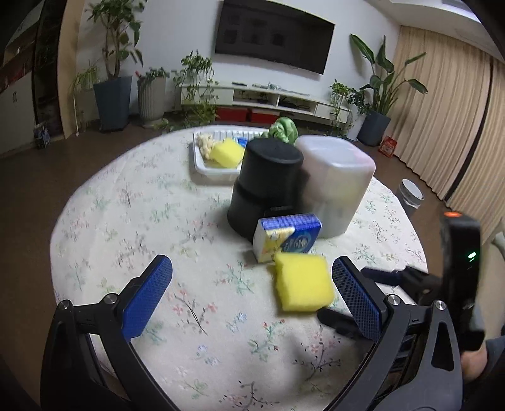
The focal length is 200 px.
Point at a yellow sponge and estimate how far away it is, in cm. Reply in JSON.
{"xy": [302, 282], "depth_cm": 18.5}
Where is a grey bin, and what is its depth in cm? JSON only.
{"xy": [410, 198], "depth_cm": 88.9}
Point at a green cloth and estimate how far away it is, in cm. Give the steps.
Position in the image: (284, 130)
Edges: (270, 125), (298, 133)
Span in the image = √((298 − 270)² + (133 − 125)²) = 29 px
True span ≈ 6.1 cm
Depth = focal length × true span / span in the image = 200 × 6.1 / 29 = 42.1 cm
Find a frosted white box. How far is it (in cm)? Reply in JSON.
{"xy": [335, 187], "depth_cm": 21.5}
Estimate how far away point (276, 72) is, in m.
1.869
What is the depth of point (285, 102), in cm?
203.9
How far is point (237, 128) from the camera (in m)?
0.561
